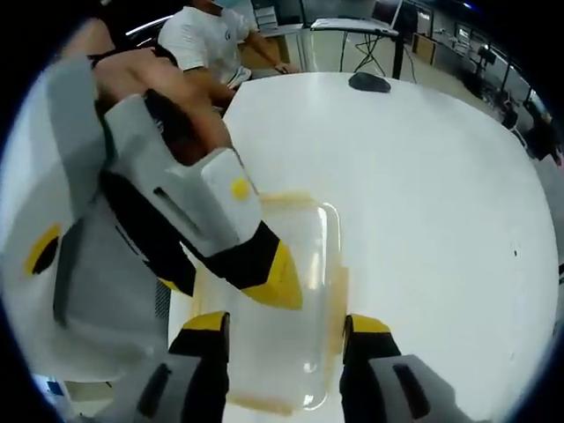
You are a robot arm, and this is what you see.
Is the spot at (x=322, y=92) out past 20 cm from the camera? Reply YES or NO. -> YES
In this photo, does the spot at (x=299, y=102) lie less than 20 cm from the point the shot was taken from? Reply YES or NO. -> NO
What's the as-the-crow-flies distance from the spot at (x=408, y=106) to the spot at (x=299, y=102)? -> ~25.0 cm
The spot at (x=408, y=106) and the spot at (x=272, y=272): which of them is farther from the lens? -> The spot at (x=408, y=106)
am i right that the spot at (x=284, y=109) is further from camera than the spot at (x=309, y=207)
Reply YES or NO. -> YES
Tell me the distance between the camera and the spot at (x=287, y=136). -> ~28.1 cm
